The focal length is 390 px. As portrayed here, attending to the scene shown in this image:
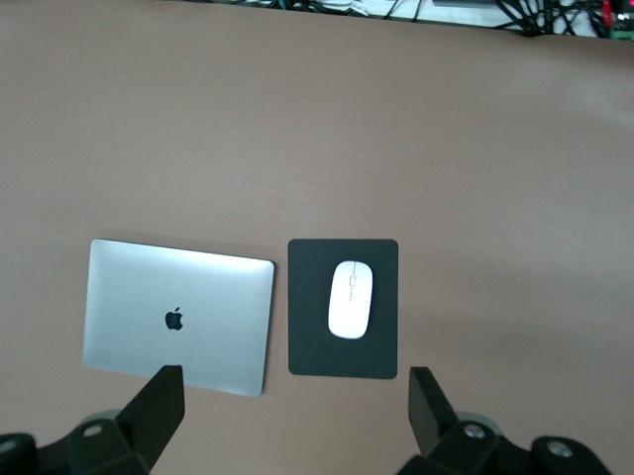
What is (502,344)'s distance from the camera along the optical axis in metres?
0.551

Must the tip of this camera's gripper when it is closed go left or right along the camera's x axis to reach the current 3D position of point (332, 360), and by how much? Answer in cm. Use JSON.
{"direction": "right", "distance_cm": 2.9}

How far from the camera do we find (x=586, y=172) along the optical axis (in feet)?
1.741

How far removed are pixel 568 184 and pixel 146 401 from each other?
59.1 centimetres

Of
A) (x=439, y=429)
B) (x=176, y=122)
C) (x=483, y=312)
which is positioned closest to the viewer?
(x=439, y=429)

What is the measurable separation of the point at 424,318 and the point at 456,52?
0.386 metres

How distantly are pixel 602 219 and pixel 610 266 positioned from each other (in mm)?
67

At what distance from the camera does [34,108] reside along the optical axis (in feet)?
2.064

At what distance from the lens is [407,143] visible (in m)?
0.559

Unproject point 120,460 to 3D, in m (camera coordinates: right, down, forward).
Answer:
(-0.045, 0.049, 0.085)

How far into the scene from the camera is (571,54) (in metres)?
0.529

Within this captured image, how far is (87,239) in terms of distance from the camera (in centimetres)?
62.4

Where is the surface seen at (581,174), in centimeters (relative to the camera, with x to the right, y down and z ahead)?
(36.6, -9.4, 53.1)

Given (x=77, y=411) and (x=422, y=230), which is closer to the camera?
(x=422, y=230)

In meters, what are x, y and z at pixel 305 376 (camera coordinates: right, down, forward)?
(-0.022, 0.207, 0.587)

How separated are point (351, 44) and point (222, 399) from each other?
0.579m

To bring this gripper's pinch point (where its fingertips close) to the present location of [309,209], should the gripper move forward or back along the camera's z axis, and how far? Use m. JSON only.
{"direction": "forward", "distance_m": 0.414}

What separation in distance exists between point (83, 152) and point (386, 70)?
1.635 feet

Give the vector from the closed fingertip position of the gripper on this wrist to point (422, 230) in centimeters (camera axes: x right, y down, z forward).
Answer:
(16.0, -7.9, 39.5)

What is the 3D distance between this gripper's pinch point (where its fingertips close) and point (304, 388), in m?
0.454

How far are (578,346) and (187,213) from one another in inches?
23.94

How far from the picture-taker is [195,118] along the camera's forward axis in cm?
59.6

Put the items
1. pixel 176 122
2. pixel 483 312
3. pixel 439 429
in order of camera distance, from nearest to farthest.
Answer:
pixel 439 429 < pixel 483 312 < pixel 176 122

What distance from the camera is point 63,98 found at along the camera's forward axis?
0.622m

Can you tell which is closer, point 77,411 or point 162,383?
point 162,383

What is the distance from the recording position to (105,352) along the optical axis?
0.622 meters

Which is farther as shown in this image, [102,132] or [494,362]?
[102,132]
